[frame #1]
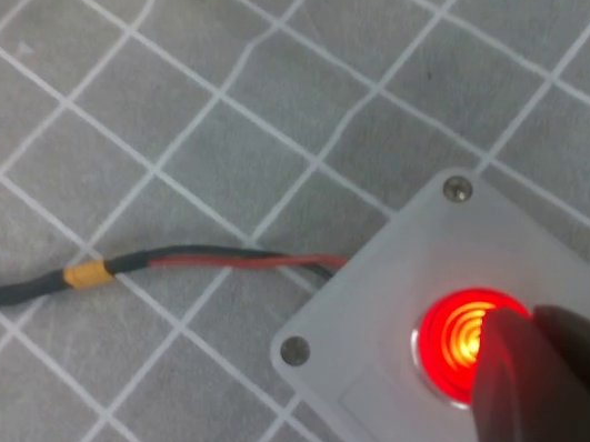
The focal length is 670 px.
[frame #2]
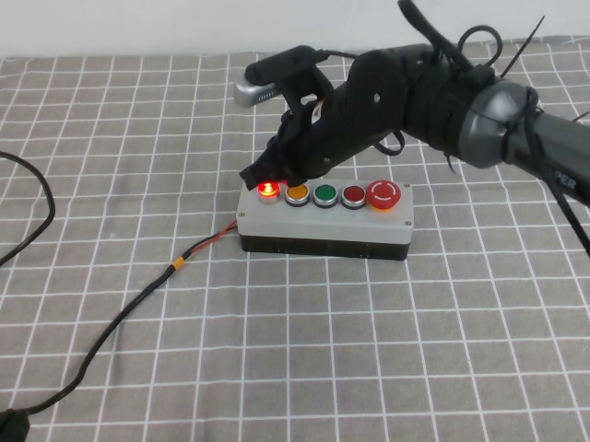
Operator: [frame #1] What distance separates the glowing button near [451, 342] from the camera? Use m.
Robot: Approx. 0.152 meters.
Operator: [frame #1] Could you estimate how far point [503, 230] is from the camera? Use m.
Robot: Approx. 0.173 meters.
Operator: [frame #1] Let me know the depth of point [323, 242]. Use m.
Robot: Approx. 0.245 meters.
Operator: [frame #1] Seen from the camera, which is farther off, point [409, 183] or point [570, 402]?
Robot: Point [409, 183].
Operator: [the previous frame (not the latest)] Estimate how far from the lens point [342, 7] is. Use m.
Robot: Approx. 0.273 meters.
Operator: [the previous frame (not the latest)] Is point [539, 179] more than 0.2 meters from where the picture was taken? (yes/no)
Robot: Yes.
